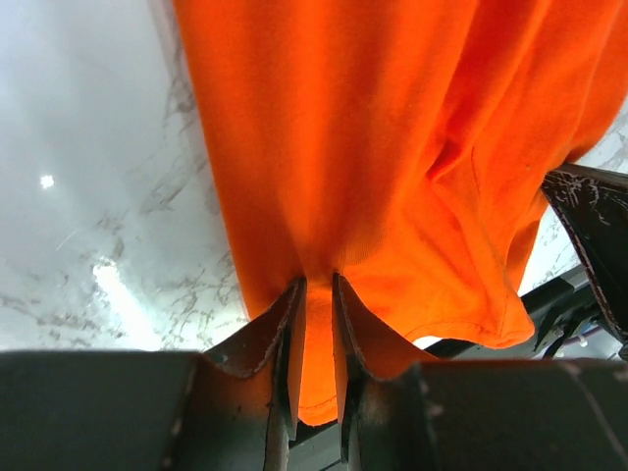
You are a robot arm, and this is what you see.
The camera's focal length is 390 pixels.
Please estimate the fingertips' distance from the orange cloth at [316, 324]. Around 1.8 cm
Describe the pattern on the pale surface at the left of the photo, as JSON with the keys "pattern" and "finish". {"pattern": "grey marble-like veining", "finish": "glossy"}
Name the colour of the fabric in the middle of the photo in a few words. Bright orange
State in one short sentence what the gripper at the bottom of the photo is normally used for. It is used for grasping and holding objects.
